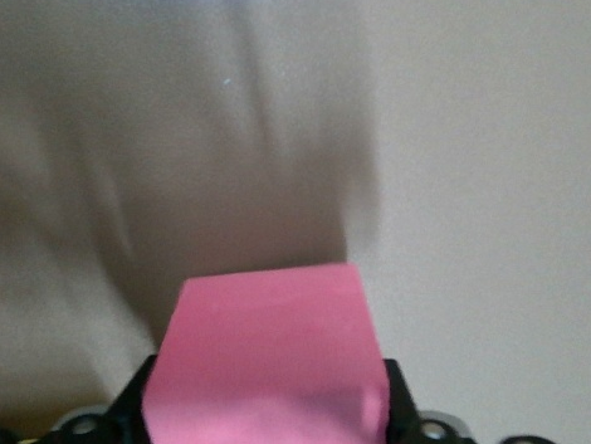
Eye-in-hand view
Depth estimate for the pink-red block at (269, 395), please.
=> Roughly 4.5 inches.
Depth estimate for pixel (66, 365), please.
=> Roughly 6.8 inches.
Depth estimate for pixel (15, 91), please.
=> Roughly 5.4 inches.
